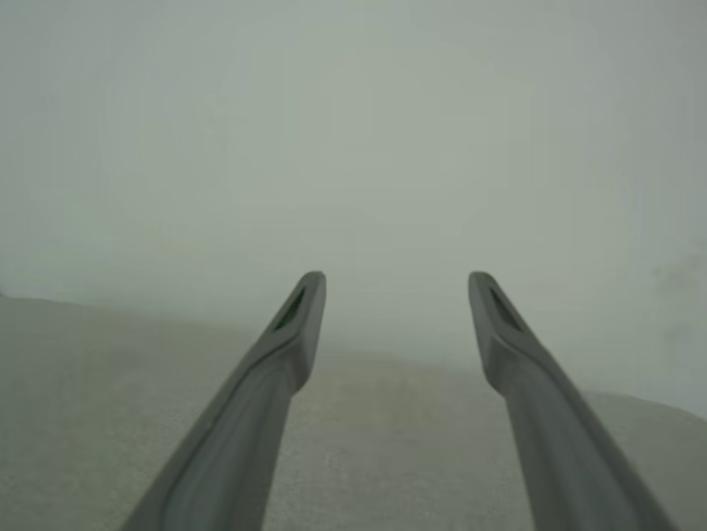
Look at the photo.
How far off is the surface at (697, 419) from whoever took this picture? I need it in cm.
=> approx. 38.2 centimeters
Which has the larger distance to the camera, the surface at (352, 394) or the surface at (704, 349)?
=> the surface at (704, 349)
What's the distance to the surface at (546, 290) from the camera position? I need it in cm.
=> approx. 53.8 centimeters
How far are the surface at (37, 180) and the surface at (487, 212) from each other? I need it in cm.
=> approx. 88.6 centimeters
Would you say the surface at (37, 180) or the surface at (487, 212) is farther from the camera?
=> the surface at (37, 180)
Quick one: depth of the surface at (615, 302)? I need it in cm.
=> approx. 51.2 centimeters
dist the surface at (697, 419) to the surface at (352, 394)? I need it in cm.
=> approx. 41.3 centimeters
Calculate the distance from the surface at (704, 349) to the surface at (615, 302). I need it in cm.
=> approx. 15.7 centimeters
